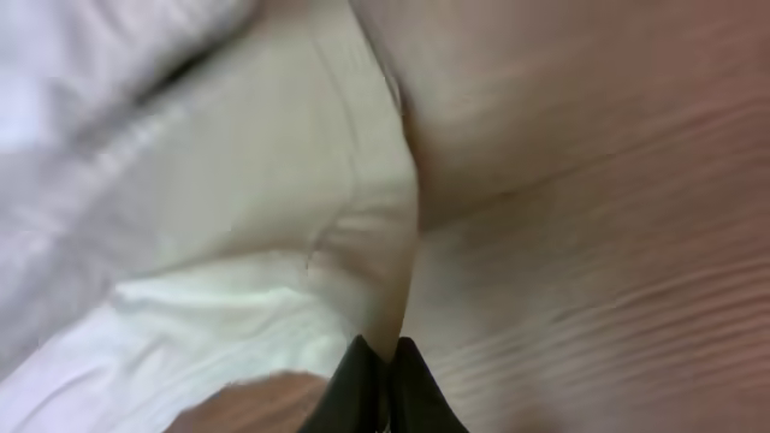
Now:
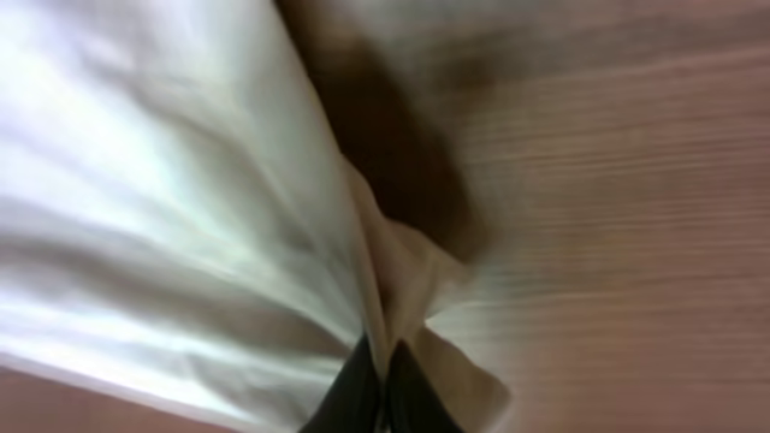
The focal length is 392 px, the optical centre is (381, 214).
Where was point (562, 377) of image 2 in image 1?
hidden
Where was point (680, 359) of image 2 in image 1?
[489, 378]
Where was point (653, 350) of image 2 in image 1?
[472, 376]
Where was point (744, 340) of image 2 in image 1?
[512, 358]
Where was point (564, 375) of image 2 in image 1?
hidden
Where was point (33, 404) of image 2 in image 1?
out of view
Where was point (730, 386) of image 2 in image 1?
[527, 387]
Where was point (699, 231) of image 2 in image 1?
[448, 309]
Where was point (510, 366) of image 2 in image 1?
hidden
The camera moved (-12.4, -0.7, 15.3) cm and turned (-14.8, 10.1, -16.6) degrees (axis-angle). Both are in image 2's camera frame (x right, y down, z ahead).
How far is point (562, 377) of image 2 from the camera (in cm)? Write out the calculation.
Match in image 1: hidden, so can't triangulate
Depth by eye ~ 17.1 cm
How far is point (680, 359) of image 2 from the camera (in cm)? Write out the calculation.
Match in image 1: (489, 378)
Lens distortion: small
With the camera's turn undone = (489, 378) rotated by (14.8, -10.1, 16.6) degrees = (381, 279)
Disparity in x = 381 - 680 = -299 px
Pixels from centre = 381 - 381 = 0 px
Depth = (focal length * move right - pixels from centre * move ahead) / disparity = (392 * (-12.4) - 0 * 15.3) / (-299) = (-4860.8 - 0) / (-299) = -4860.8 / (-299) = 16.3 cm
